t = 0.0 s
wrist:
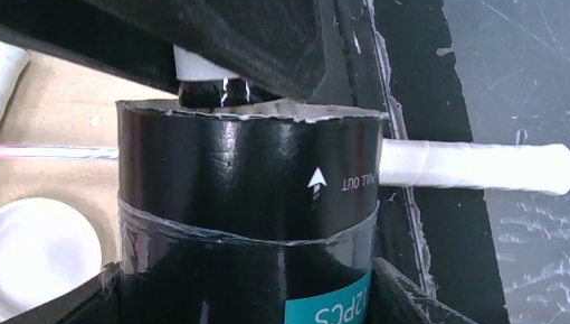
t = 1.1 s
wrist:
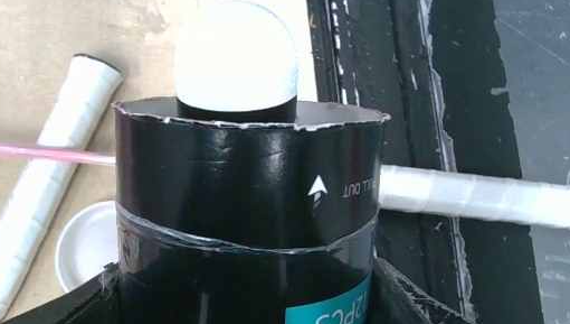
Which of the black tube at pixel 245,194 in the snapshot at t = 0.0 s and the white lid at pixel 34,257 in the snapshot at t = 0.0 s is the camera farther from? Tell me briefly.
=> The white lid lies farther out.
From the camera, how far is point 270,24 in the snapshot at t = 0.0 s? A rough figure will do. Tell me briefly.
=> 86mm or so.
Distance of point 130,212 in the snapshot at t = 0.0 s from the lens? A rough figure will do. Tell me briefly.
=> Its depth is about 104mm.
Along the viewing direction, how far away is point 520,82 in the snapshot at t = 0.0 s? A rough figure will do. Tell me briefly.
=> About 313mm from the camera.
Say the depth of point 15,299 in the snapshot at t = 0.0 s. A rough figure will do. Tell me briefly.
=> The depth is 246mm.
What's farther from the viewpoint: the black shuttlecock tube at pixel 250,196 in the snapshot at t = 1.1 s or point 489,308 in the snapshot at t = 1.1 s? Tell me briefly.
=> Point 489,308 in the snapshot at t = 1.1 s.
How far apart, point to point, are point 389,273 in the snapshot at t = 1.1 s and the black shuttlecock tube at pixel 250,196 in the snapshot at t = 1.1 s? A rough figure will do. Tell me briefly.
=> Best guess: 51mm.
